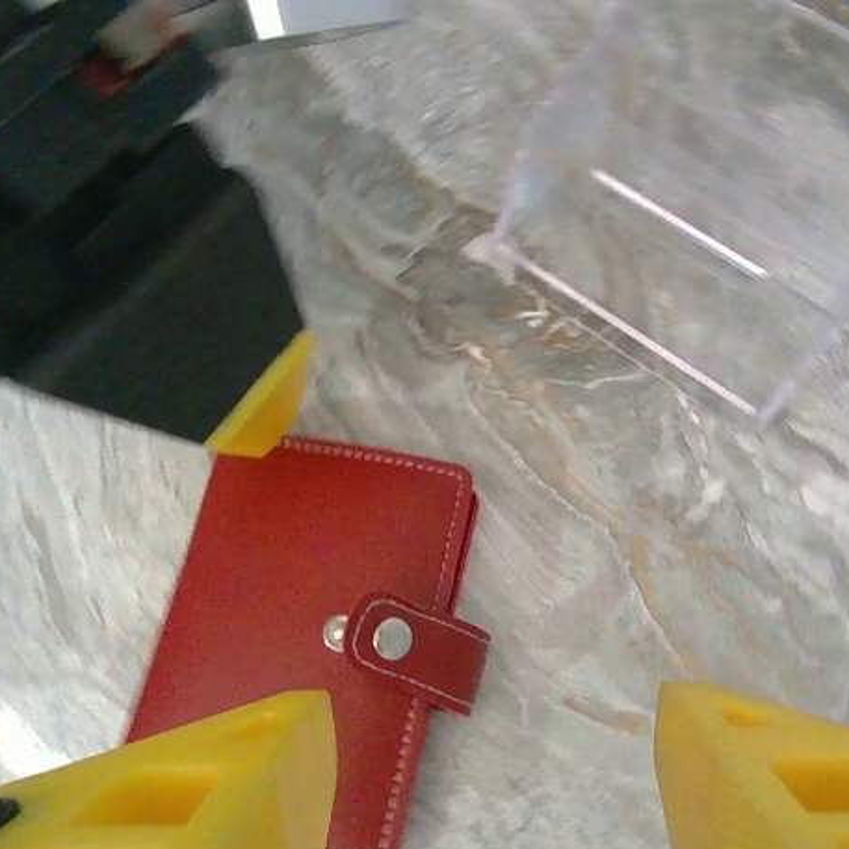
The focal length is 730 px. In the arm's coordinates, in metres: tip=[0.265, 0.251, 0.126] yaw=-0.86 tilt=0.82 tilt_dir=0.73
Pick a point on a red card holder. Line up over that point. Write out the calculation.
Red card holder: at (322, 571)
Going straight down, the gripper lands at: (503, 727)
Error right in the image ~ -0.048 m
Error up in the image ~ 0.040 m
Image right, in the arm's axes = (cos(yaw), sin(yaw)) = (cos(-0.86), sin(-0.86)) = (0.652, -0.758)
Image up, in the arm's axes = (-sin(yaw), cos(yaw)) = (0.758, 0.652)
Move = error right * image right + error up * image up = -0.048 * (0.652, -0.758) + 0.040 * (0.758, 0.652) = (-0.001, 0.062) m
New position = tip + move = (0.265, 0.251) + (-0.001, 0.062) = (0.264, 0.313) m
Length of the move = sqrt((-0.001)**2 + 0.062**2) = 0.062 m
Lined up to begin with (within 0.02 m)? 0.062 >= 0.02, so no
